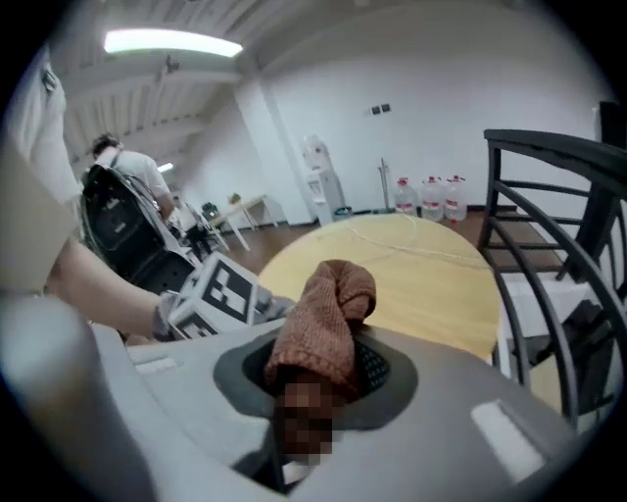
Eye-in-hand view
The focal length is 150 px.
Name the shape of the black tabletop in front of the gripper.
The tabletop is light wood, not black; it's rounded.

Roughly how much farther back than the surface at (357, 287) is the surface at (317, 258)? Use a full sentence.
The depth gap between the surface at (357, 287) and the farther surface at (317, 258) is 0.32 m.

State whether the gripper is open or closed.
Unclear; its jaws can't be seen plainly.

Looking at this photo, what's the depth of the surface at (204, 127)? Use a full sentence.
In this image, the depth of the surface at (204, 127) is roughly 2.20 m.

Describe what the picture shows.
A fisheye view from a gripper device shows brown knitted fabric in front of a table, with people, a water dispenser, large bottles and a black metal railing in a white-walled room.

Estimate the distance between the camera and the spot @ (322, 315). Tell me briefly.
From the lens, the spot @ (322, 315) is about 0.08 m away.

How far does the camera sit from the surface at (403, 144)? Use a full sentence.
In camera coordinates, the surface at (403, 144) has a depth of 1.35 m.

